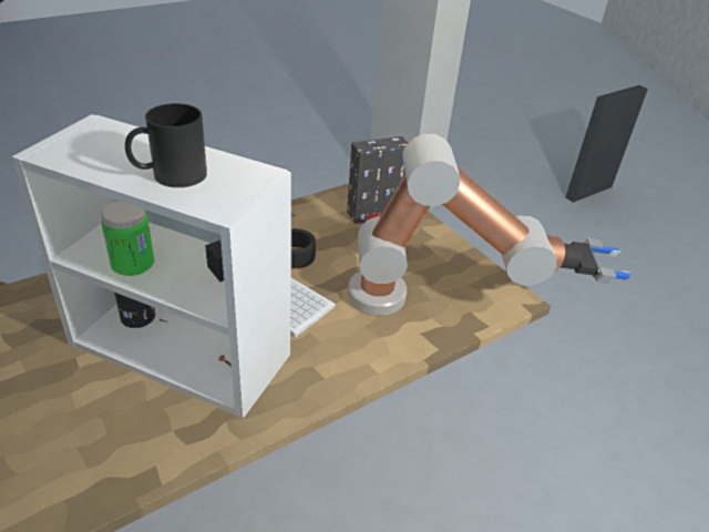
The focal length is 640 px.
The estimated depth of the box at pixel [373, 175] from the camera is 1.6m.
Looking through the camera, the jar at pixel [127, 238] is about 1.1m away.
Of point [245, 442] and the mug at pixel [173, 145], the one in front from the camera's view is the mug at pixel [173, 145].
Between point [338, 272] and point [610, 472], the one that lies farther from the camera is point [610, 472].
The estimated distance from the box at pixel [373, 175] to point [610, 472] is 1.3m.
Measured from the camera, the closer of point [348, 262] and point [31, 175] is point [31, 175].
